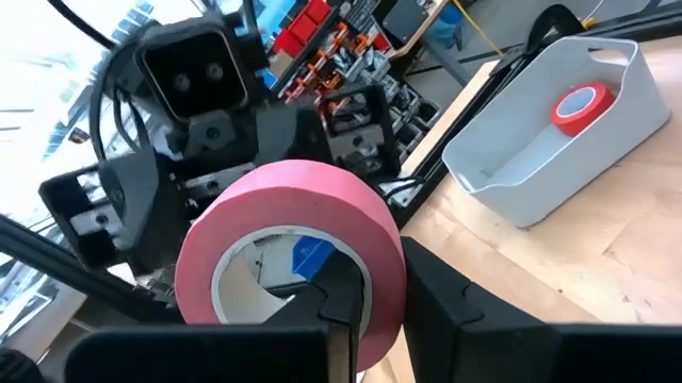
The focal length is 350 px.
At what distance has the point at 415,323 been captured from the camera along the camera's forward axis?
0.271 ft

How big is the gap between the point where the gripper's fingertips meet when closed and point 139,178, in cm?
11.7

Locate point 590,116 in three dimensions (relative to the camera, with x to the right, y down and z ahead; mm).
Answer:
(271, -85, 373)

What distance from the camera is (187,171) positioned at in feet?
0.61

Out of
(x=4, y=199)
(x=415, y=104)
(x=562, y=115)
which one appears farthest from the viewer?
(x=4, y=199)

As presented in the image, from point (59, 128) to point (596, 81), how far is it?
439.8 centimetres

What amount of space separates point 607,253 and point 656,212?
49mm

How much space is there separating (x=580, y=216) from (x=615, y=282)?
7.9 cm

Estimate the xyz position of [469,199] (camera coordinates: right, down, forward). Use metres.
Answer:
(0.182, 0.008, 0.495)

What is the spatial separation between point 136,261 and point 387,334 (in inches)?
3.26

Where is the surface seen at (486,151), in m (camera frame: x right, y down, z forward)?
(0.193, -0.057, 0.460)

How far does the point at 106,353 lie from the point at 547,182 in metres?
0.38

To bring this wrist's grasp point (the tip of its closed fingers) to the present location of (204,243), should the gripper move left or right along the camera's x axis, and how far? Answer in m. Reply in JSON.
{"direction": "left", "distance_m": 0.044}

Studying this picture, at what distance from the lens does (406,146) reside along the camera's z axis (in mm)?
2222

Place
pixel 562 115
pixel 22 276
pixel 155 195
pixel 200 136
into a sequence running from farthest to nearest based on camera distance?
pixel 22 276
pixel 562 115
pixel 200 136
pixel 155 195

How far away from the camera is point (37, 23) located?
308.2cm

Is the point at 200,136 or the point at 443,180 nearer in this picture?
the point at 200,136

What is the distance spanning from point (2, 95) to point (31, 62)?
0.39m

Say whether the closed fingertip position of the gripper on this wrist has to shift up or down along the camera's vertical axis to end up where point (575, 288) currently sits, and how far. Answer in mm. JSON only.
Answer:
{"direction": "down", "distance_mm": 63}

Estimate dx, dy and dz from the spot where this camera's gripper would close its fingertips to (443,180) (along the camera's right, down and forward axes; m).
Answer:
(0.162, -0.042, 0.476)

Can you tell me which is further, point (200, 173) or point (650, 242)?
point (650, 242)

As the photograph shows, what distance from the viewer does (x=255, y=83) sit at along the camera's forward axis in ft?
0.64

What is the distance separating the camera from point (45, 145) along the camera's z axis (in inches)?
134.62

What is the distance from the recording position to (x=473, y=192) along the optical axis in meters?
0.36

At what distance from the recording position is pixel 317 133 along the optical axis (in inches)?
6.64

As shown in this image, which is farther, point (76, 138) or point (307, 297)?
point (76, 138)

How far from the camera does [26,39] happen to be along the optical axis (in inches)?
120.84
